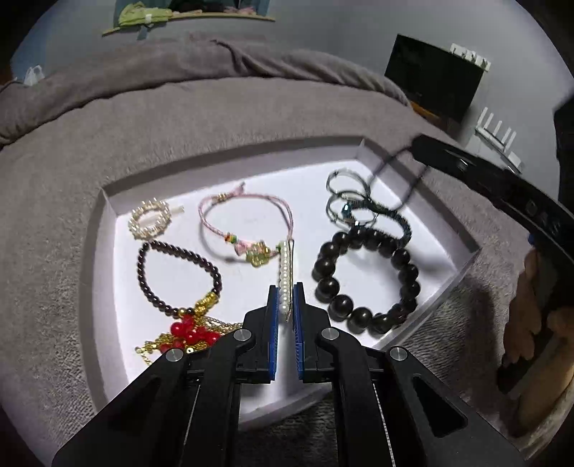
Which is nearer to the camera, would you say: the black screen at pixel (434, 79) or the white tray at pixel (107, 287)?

Should be the white tray.

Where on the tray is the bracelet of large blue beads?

The large beads are black, not blue

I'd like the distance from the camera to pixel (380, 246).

Roughly 17.3 centimetres.

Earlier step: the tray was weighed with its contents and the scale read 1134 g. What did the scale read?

The scale read 1134 g.

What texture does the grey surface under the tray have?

Soft, fabric-like

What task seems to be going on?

A gripper is picking up or sorting jewellery and hair accessories in a tray.

